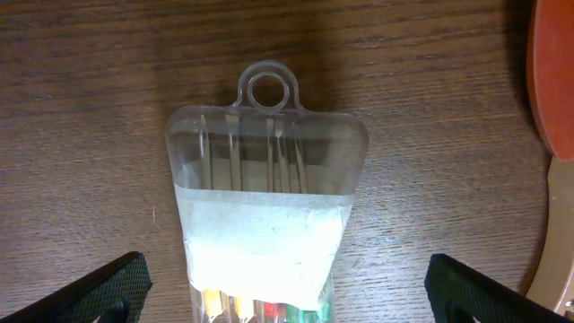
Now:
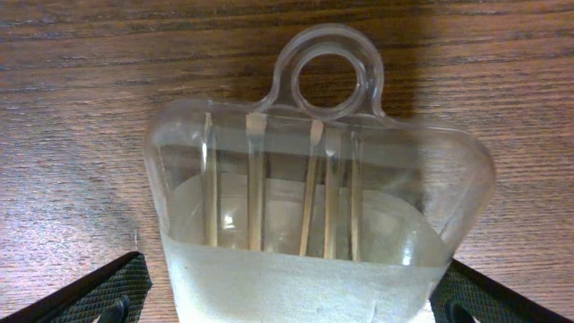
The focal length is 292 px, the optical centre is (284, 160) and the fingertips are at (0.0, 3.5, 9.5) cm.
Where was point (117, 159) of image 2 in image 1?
[142, 153]
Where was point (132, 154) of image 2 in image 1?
[152, 149]
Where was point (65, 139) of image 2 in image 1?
[108, 141]
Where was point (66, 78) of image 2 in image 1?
[112, 100]
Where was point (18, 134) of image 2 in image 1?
[77, 138]
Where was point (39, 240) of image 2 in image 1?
[84, 217]
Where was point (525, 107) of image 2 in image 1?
[409, 104]
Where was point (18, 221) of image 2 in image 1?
[71, 203]
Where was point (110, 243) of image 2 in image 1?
[135, 218]
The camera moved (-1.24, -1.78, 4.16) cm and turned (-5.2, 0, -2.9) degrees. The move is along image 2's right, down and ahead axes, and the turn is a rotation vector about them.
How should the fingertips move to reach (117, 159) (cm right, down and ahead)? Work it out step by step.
Same point in image 1: (142, 153)
Lens distortion: small
With the camera's turn undone = (142, 153) rotated by (5.2, 0, 2.9) degrees = (142, 119)
Shift in y = 119 - 159 = -40 px
Pixels from centre = 119 - 160 = -41 px
Depth = (focal length * move down - pixels from centre * move ahead) / shift = (292 * (-1.78) - (-41) * 4.16) / (-40) = (-519.76 - (-170.56)) / (-40) = -349.2 / (-40) = 8.7 cm
Right of the camera = (x - centre x) * depth / focal length = (117 - 284) * 8.7 / 292 = -5.0 cm
Down from the camera = (y - centre y) * depth / focal length = (159 - 160) * 8.7 / 292 = 0.0 cm
From the fingertips = (right, down, depth) - fingertips = (-5.0, 0.0, 8.7) - (0.0, 3.5, 9.5) = (-5.0, -3.5, -0.8) cm
Between the fingers? no
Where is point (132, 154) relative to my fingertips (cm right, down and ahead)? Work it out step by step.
Same point in image 1: (152, 149)
Lens distortion: small
With the camera's turn undone = (152, 149) rotated by (5.2, 0, 2.9) degrees = (152, 116)
Shift in y = 116 - 154 = -38 px
Pixels from centre = 116 - 160 = -44 px
Depth = (focal length * move down - pixels from centre * move ahead) / shift = (292 * (-1.78) - (-44) * 4.16) / (-38) = (-519.76 - (-183.04)) / (-38) = -336.72 / (-38) = 8.9 cm
Right of the camera = (x - centre x) * depth / focal length = (132 - 284) * 8.9 / 292 = -4.6 cm
Down from the camera = (y - centre y) * depth / focal length = (154 - 160) * 8.9 / 292 = -0.2 cm
From the fingertips = (right, down, depth) - fingertips = (-4.6, -0.2, 8.9) - (0.0, 3.5, 9.5) = (-4.6, -3.7, -0.6) cm
Between the fingers? no
